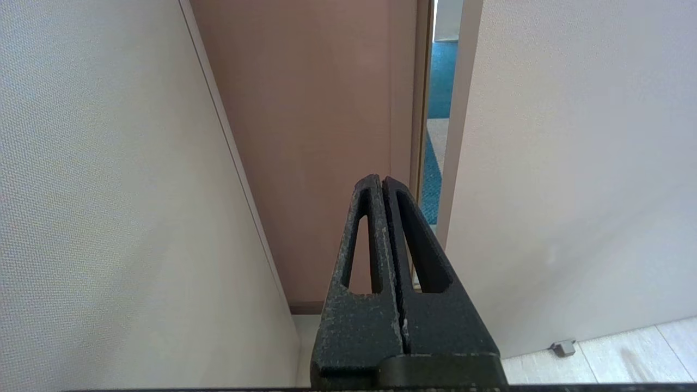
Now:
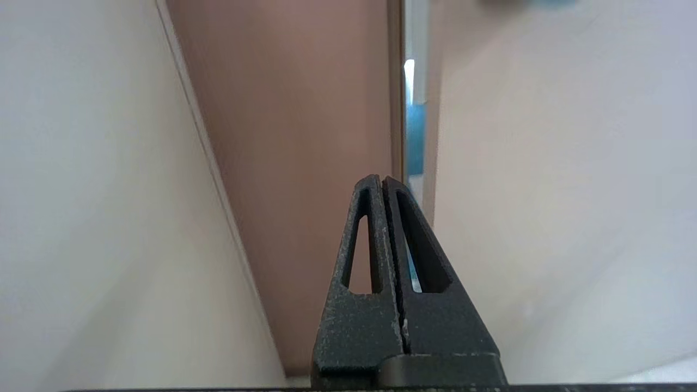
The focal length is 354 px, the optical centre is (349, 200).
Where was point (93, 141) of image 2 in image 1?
[53, 23]
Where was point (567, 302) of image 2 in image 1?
[593, 251]
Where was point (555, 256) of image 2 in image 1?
[589, 200]
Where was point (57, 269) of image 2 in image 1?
[9, 170]
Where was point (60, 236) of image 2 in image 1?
[10, 130]
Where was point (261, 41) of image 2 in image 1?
out of view
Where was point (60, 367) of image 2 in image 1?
[21, 283]
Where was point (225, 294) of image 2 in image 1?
[227, 226]
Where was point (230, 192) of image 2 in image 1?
[233, 118]
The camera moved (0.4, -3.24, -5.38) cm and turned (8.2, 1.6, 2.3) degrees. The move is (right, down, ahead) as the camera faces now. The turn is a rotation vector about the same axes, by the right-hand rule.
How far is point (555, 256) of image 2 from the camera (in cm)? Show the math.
Same point in image 1: (589, 200)
Lens distortion: small
Without the rotation = (589, 200) rotated by (-8.2, -1.6, -2.3) degrees = (578, 241)
Parallax in x = 578 - 555 = 23 px
Pixels from centre = 578 - 349 = 229 px
Depth = (focal length · move right - pixels from centre · move ahead) / parallax = (354 · 0.4 - 229 · (-5.38)) / 23 = (141.6 - (-1232.02)) / 23 = 1373.62 / 23 = 59.7 cm
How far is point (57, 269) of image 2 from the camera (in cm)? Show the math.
Same point in image 1: (9, 170)
Lens distortion: small
Without the rotation = (9, 170) rotated by (-8.2, -1.6, -2.3) degrees = (-11, 235)
Parallax in x = -11 - 57 = -68 px
Pixels from centre = -11 - 349 = -360 px
Depth = (focal length · move right - pixels from centre · move ahead) / parallax = (354 · 0.4 - (-360) · (-5.38)) / (-68) = (141.6 - 1936.8) / (-68) = -1795.2 / (-68) = 26.4 cm
